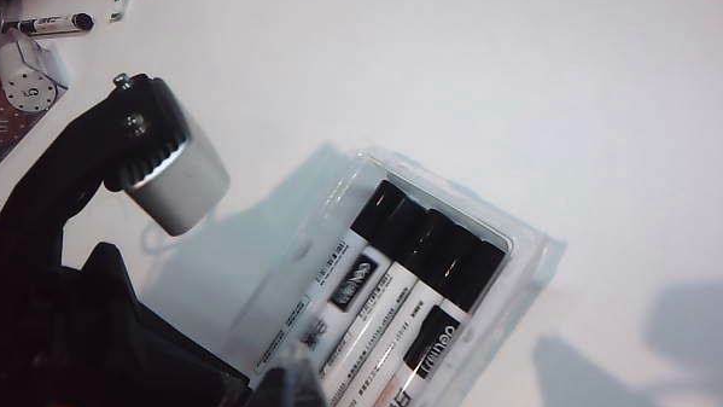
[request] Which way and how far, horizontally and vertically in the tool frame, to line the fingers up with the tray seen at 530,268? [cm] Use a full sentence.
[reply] The in-plane displacement from the gripper axis to the tray seen at 530,268 amounts to 8.3 cm to the right and 7.4 cm down.
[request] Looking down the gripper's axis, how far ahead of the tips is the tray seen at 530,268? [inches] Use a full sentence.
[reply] Ignoring sideways offset, the tray seen at 530,268 is ahead of the fingertips along the gripper's pointing direction by 4.2 in.
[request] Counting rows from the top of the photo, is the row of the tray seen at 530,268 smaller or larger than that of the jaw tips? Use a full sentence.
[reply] The row number is smaller for the tray seen at 530,268.
